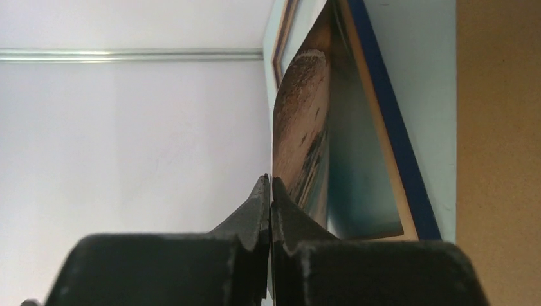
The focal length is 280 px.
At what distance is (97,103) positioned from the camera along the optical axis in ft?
2.633

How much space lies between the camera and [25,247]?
0.721 meters

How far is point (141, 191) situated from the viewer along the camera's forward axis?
794mm

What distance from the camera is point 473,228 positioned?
17.3 centimetres

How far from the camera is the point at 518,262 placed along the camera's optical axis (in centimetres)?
14.8

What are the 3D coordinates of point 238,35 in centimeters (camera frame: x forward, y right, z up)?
(77.9, -8.9, 33.1)

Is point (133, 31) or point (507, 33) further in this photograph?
point (133, 31)

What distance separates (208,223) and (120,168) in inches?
11.65

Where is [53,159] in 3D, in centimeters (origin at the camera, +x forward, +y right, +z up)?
(76.1, -59.7, -1.7)

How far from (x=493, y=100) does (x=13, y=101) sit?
1.039 meters

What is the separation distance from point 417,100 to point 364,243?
217 millimetres

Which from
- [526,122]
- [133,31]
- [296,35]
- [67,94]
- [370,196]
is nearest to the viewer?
[526,122]

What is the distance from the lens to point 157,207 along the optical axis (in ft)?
2.615

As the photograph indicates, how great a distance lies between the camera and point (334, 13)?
0.979ft

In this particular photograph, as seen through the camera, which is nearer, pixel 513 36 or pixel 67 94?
pixel 513 36

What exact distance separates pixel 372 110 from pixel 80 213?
821 millimetres

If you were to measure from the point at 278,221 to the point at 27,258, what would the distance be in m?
0.927

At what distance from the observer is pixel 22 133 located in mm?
756

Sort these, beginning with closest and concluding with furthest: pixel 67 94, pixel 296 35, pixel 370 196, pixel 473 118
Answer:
pixel 473 118, pixel 370 196, pixel 296 35, pixel 67 94

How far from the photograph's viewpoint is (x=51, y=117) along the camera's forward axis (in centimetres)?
77.5

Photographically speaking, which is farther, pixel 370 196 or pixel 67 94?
pixel 67 94

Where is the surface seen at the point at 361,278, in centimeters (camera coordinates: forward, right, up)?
(3.1, 1.0, -1.4)

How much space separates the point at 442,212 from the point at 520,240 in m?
0.054
